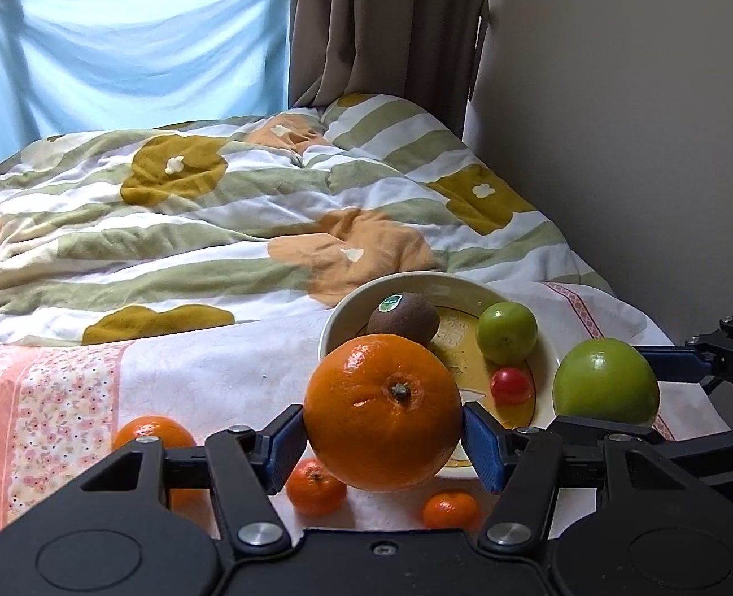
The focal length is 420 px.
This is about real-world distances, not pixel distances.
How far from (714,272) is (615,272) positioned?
289mm

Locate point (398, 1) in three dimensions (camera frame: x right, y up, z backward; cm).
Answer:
(8.4, 86.9, -100.6)

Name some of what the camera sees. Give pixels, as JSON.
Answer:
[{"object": "curtained window", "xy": [126, 55]}]

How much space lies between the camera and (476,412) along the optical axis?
0.419ft

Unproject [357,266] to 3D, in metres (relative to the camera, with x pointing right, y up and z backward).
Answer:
(-0.016, 0.053, -0.710)

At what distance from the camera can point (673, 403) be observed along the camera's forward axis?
1.084 ft

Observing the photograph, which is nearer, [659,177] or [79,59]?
[659,177]

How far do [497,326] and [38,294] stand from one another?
0.77 meters

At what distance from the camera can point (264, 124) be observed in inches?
44.47

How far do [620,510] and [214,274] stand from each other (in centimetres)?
66.6

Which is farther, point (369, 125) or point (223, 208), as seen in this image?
point (369, 125)

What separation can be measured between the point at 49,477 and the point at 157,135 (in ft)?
2.98

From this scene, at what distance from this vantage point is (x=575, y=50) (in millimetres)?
858

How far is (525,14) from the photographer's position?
0.98 m

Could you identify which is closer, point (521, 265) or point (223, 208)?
point (521, 265)

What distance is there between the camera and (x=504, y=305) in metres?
0.34

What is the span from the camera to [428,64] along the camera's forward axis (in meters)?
1.25

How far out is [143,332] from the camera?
57.0 cm
